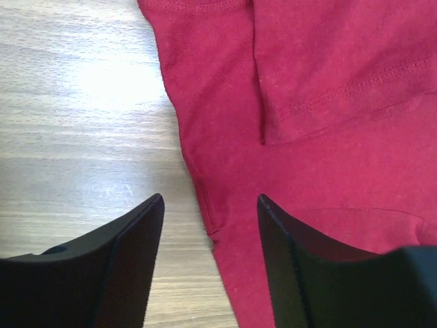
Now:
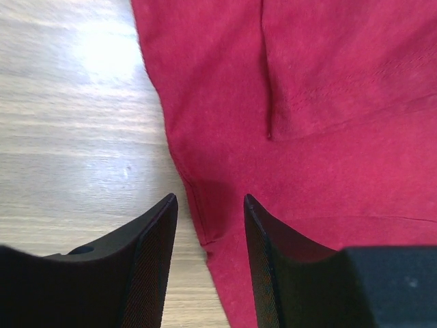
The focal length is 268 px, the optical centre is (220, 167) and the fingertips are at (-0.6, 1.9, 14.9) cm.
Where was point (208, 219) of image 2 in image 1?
[214, 212]
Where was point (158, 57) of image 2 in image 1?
[175, 80]
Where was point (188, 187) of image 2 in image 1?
[197, 185]
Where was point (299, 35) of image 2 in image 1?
[283, 62]
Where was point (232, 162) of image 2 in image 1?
[233, 163]
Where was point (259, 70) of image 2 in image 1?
[253, 89]
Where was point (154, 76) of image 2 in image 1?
[172, 94]
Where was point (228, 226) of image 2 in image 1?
[230, 218]
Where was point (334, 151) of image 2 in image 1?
[316, 153]
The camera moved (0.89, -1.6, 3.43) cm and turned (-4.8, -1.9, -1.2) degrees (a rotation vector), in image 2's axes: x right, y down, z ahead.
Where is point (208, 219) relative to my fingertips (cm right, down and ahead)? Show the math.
Same point in image 1: (214, 212)
Lens distortion: small
Corrected for the turn = (214, 212) rotated by (4.8, 1.9, 1.2) degrees = (222, 189)
Disparity in y = 189 - 219 = -30 px
Pixels from centre = 189 - 167 = 22 px
Depth = (focal length × move down - pixels from centre × move ahead) / disparity = (268 × (-1.6) - 22 × 3.43) / (-30) = (-428.8 - 75.46) / (-30) = -504.26 / (-30) = 16.8 cm
Right of the camera = (x - centre x) × depth / focal length = (208 - 220) × 16.8 / 268 = -0.8 cm
Down from the camera = (y - centre y) × depth / focal length = (219 - 167) × 16.8 / 268 = 3.3 cm
Offset = (right, down, depth) - fingertips = (-0.8, 3.3, 16.8) - (-0.6, 1.9, 14.9) = (-0.2, 1.4, 1.9) cm
Would closing now pinch that exact spot? no
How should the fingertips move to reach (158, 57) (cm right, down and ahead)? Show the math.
Same point in image 1: (175, 80)
Lens distortion: small
Corrected for the turn = (175, 80) rotated by (4.8, 1.9, 1.2) degrees = (185, 54)
Disparity in x = 185 - 158 = 27 px
Pixels from centre = 185 - 220 = -35 px
Depth = (focal length × move right - pixels from centre × move ahead) / disparity = (268 × 0.89 - (-35) × 3.43) / 27 = (238.52 - (-120.05)) / 27 = 358.57 / 27 = 13.3 cm
Right of the camera = (x - centre x) × depth / focal length = (158 - 220) × 13.3 / 268 = -3.1 cm
Down from the camera = (y - centre y) × depth / focal length = (57 - 167) × 13.3 / 268 = -5.5 cm
Offset = (right, down, depth) - fingertips = (-3.1, -5.5, 13.3) - (-0.6, 1.9, 14.9) = (-2.5, -7.4, -1.6) cm
Would closing now pinch that exact spot? no
